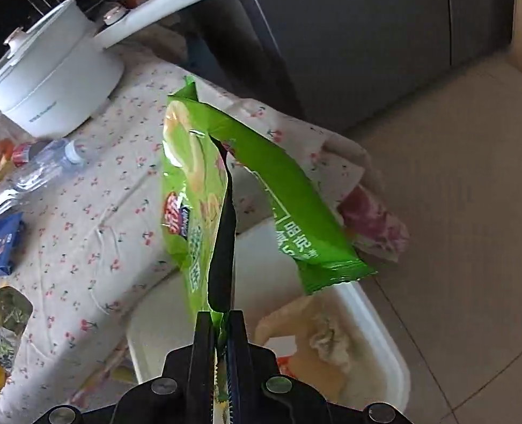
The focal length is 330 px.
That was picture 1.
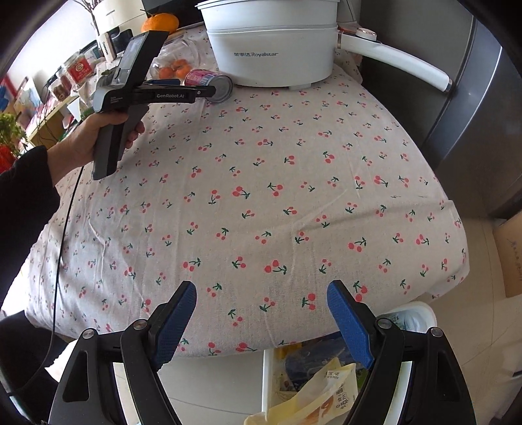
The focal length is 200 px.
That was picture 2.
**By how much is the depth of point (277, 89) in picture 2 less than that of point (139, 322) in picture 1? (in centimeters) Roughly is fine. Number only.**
4

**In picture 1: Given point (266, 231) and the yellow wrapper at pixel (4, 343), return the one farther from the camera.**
point (266, 231)

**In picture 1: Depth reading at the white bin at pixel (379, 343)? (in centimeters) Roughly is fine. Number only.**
23

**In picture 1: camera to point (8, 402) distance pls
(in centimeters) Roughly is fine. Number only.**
26

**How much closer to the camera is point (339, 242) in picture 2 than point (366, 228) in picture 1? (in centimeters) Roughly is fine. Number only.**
25

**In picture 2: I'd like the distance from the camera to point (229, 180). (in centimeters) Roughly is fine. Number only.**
21

